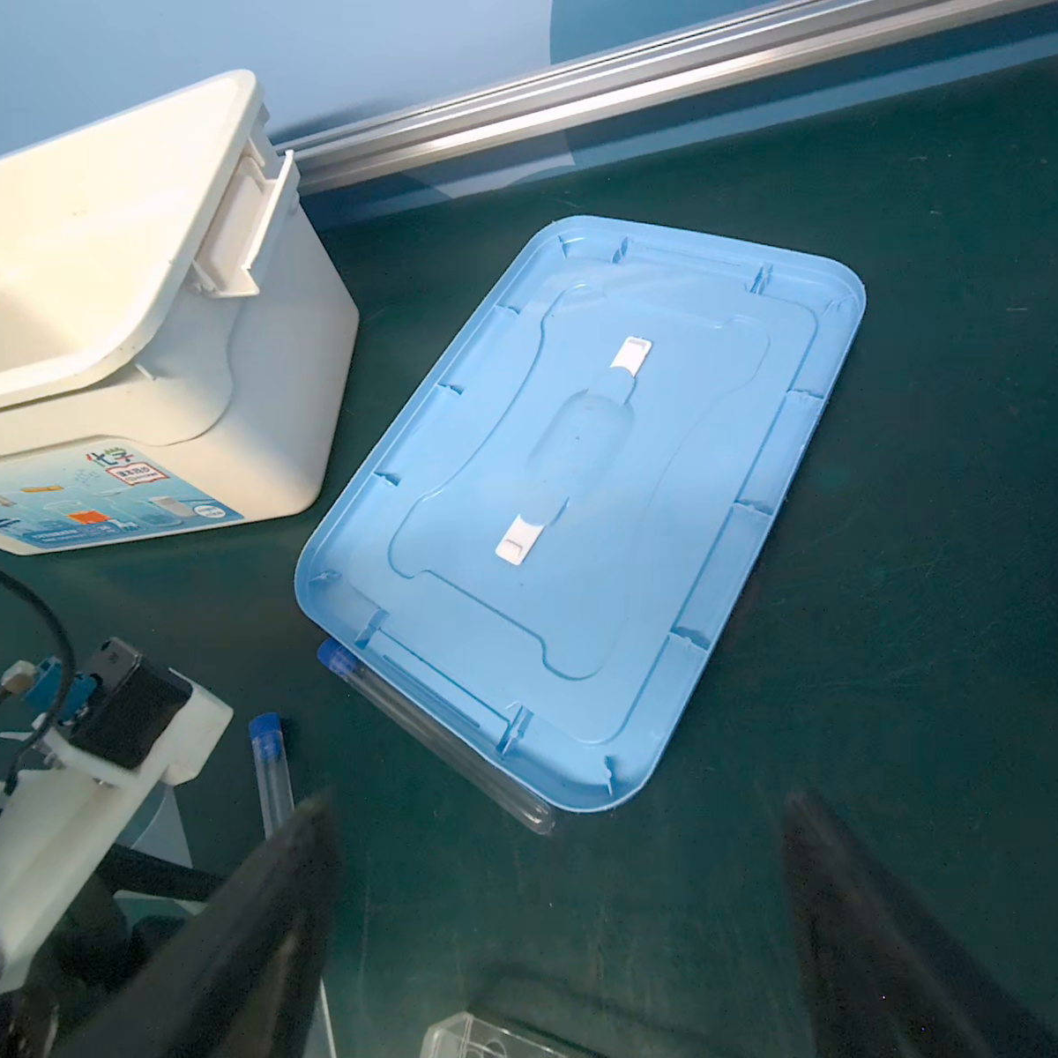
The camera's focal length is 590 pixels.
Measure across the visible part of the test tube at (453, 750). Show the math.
Physical size: about 16.0 cm
Edge pixels: (320, 647), (553, 827)
Apparent size = sqrt((553 - 320)^2 + (827 - 647)^2) = 294 px
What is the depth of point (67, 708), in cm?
19.5
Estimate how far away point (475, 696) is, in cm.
31.2
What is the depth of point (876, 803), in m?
0.24
